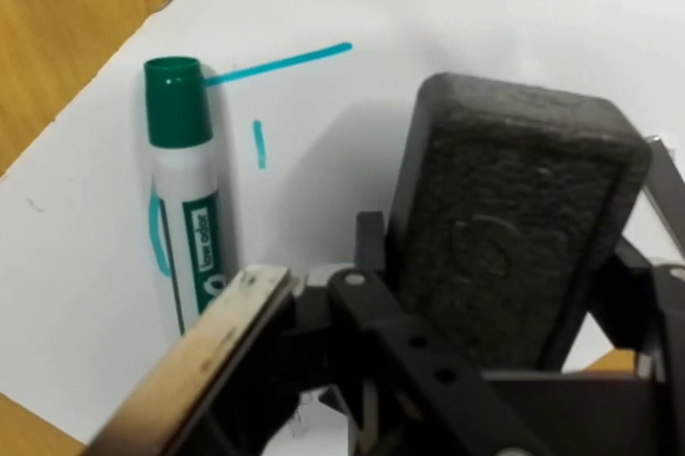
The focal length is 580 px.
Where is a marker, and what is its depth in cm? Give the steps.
Pixel: (179, 127)
Edge pixels: (157, 197), (217, 191)
Span in pixels = sqrt((217 - 157)^2 + (197 - 191)^2) = 60 px
True span ≈ 1.7 cm
Distance = focal length * true span / span in pixels = 580 * 1.7 / 60 = 16.4 cm
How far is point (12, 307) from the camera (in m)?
0.21
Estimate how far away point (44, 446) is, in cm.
23.5
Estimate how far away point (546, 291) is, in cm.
13.8
